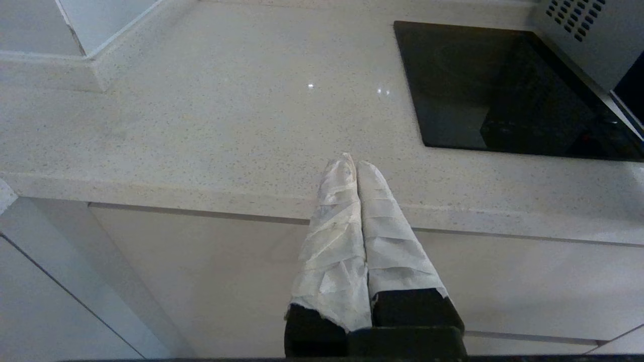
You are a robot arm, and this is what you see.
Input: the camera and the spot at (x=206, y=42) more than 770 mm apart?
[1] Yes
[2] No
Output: [2]
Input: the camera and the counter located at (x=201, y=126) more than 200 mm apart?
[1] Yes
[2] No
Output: [1]
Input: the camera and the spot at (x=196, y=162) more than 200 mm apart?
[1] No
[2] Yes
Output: [2]
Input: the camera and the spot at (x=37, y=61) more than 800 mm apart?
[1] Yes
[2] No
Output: [2]
